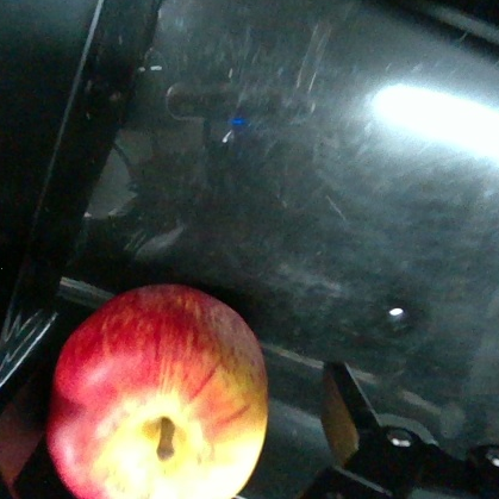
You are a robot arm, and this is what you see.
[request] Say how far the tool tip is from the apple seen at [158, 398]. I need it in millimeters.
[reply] Around 35 millimeters, I'd say.
